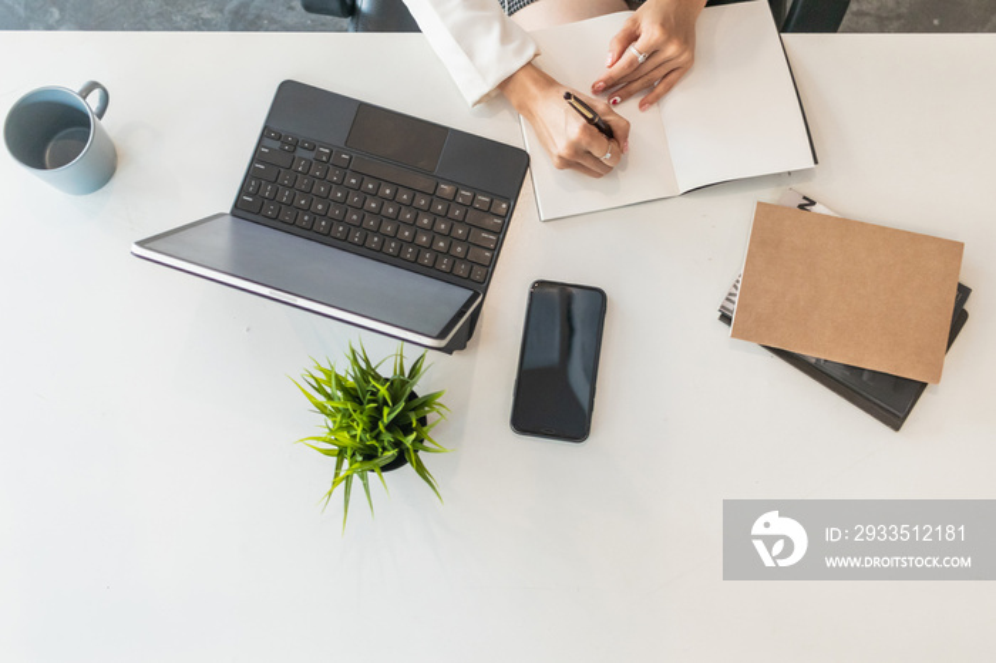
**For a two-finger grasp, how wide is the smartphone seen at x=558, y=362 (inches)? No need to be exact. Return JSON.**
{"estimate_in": 3}

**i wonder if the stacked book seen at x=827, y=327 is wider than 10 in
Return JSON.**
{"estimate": false}

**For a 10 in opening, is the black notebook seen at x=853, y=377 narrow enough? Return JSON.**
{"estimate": true}

